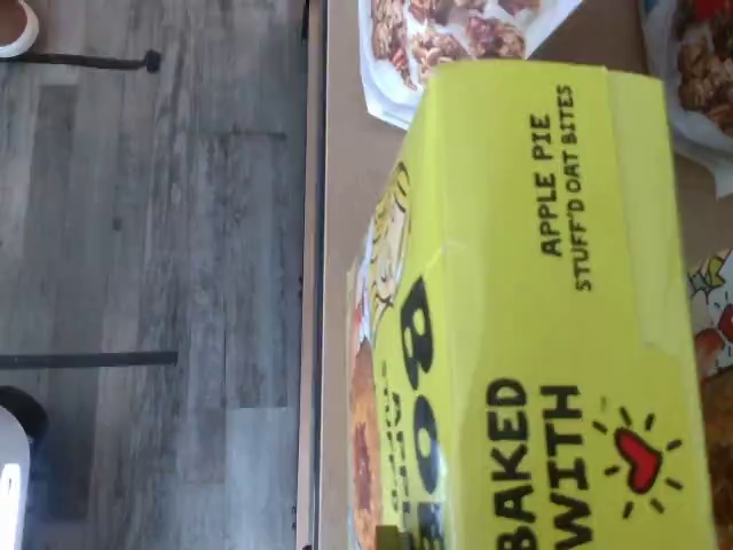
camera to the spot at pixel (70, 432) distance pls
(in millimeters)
925 millimeters
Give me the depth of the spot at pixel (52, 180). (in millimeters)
1015 millimeters
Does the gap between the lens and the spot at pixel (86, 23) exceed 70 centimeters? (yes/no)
yes
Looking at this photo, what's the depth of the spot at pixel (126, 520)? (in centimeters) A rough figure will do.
90 centimeters
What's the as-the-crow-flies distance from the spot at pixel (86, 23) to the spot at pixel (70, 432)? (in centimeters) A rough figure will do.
63 centimeters
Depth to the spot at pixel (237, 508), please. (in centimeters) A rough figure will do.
92 centimeters
